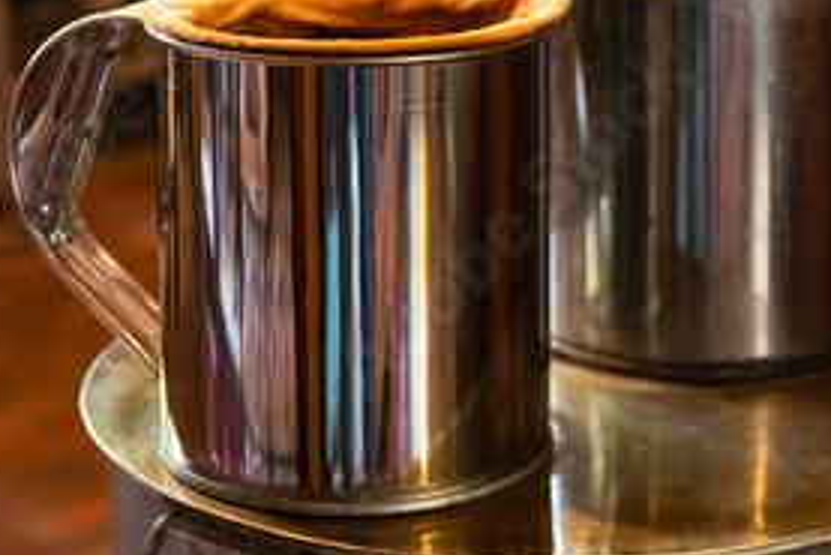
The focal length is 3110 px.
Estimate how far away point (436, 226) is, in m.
0.924
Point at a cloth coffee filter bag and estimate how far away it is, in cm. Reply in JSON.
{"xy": [355, 10], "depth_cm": 100.2}
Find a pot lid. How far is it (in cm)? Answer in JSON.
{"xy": [649, 463], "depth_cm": 99.5}
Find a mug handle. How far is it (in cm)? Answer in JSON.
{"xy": [67, 166], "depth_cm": 99.0}
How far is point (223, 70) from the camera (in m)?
0.916
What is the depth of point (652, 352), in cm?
105.3
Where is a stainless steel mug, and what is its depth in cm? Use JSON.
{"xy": [322, 226], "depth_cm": 91.5}
